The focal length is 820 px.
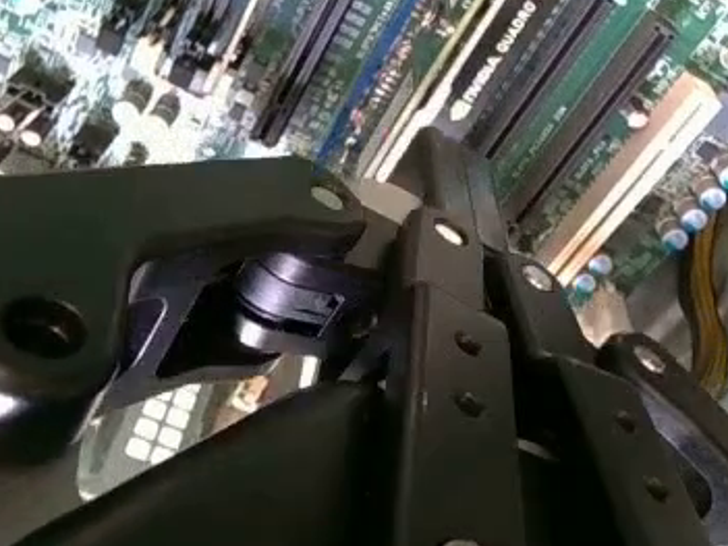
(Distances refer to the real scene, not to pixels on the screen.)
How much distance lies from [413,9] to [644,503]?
17.0cm

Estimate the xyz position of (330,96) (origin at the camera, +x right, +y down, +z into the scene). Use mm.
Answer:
(-10, -52, 240)

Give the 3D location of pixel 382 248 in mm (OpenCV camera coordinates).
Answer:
(3, -4, 120)

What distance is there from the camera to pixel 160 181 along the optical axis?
97mm

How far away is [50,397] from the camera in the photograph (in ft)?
0.22

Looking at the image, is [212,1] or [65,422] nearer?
[65,422]

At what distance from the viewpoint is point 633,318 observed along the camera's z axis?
0.900 feet

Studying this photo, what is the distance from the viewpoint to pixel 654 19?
0.21 m

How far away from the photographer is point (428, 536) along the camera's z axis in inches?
2.61

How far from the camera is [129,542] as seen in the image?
6.3 centimetres

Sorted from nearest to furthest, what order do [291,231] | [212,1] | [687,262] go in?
[291,231], [212,1], [687,262]

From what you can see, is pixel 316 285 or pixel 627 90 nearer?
pixel 316 285

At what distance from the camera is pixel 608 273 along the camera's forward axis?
0.889 feet

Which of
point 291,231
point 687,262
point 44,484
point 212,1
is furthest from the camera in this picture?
point 687,262

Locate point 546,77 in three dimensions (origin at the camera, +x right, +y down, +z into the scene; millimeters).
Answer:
(51, -54, 223)

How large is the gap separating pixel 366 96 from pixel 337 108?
0.036ft

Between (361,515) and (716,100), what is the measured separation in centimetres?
18.6

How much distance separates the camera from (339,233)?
11.3cm

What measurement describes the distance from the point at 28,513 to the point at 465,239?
75 mm

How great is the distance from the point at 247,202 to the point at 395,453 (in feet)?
0.14

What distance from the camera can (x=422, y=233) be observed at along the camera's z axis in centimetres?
11.6

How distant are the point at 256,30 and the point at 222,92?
0.87 inches

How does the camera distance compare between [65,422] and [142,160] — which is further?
[142,160]
